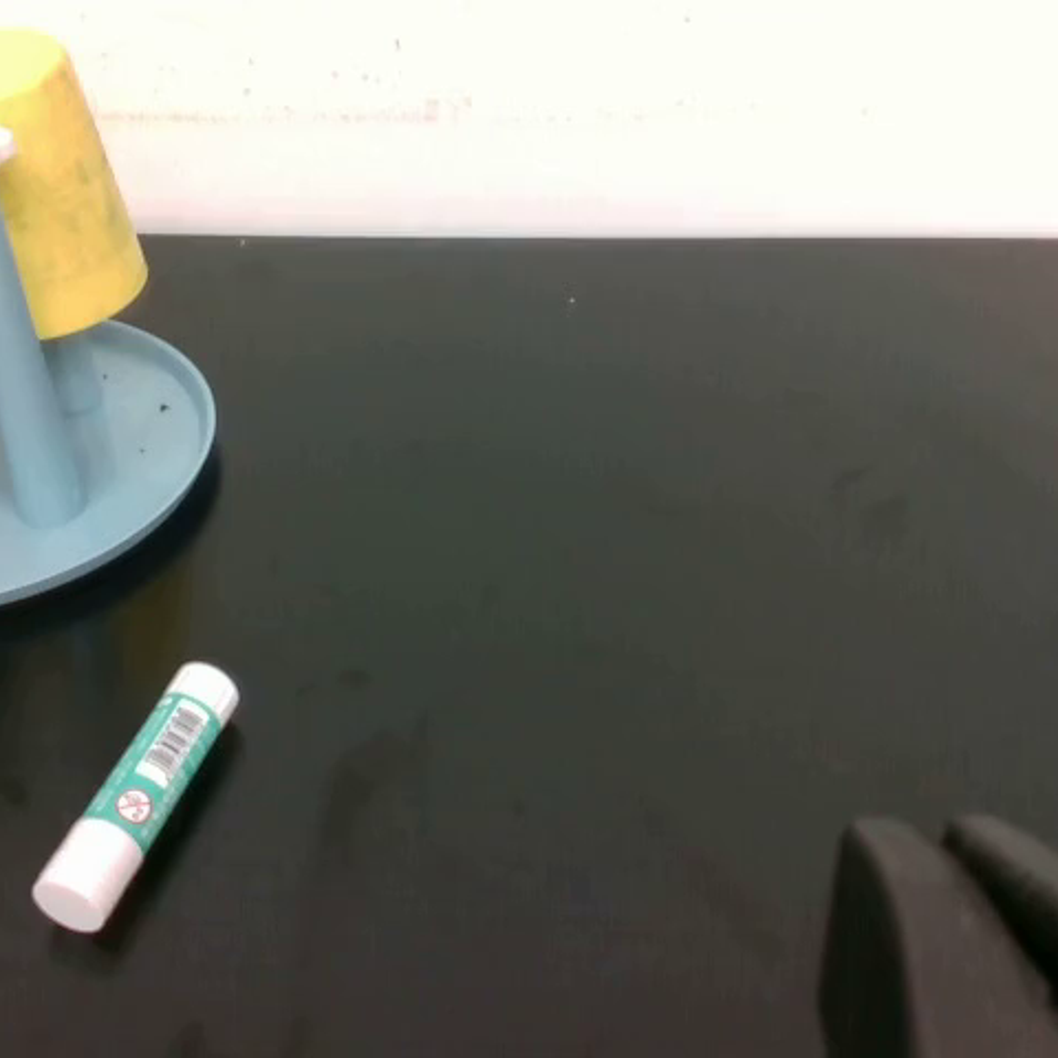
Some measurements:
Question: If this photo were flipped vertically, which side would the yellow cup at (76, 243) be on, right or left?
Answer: left

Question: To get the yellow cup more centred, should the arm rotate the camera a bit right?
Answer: no

